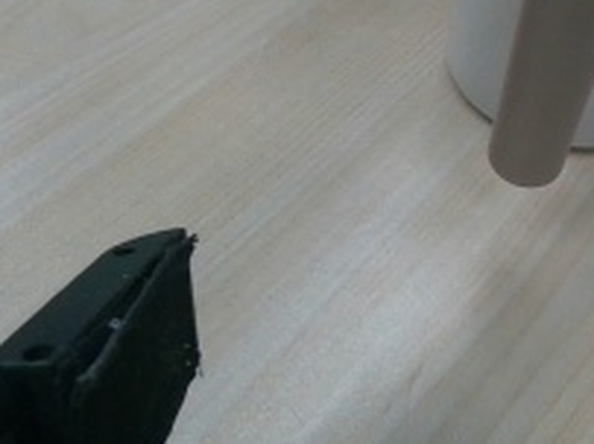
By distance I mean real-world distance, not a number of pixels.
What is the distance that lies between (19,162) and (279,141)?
0.075 meters

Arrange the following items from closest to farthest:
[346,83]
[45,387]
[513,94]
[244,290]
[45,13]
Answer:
[45,387]
[513,94]
[244,290]
[346,83]
[45,13]

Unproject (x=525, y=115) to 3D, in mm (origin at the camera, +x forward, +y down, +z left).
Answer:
(132, -23, -49)

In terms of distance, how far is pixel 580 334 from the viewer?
147 mm

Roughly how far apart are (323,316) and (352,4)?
12.4 cm

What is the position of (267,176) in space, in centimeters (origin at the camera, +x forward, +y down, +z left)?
(18.5, -1.3, 0.8)

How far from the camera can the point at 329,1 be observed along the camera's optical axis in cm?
23.0

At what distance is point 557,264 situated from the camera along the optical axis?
0.521 ft

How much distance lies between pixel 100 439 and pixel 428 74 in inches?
6.40

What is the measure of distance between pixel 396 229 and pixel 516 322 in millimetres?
40

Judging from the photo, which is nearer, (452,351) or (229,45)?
(452,351)

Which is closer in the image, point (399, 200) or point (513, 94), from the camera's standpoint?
point (513, 94)

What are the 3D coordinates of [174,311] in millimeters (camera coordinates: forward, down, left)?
(93, 13, 17)

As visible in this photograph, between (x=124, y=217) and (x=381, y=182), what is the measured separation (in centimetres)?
7.1

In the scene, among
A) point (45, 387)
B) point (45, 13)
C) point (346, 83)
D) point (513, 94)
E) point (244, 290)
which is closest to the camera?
point (45, 387)

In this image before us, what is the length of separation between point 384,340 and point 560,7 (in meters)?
0.084

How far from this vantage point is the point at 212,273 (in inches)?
6.63

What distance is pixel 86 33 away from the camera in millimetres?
228

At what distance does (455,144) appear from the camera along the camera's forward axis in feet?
0.609

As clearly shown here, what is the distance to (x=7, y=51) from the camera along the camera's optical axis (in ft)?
0.743

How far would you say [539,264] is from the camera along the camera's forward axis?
6.27 inches

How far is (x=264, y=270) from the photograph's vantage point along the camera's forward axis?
0.167m
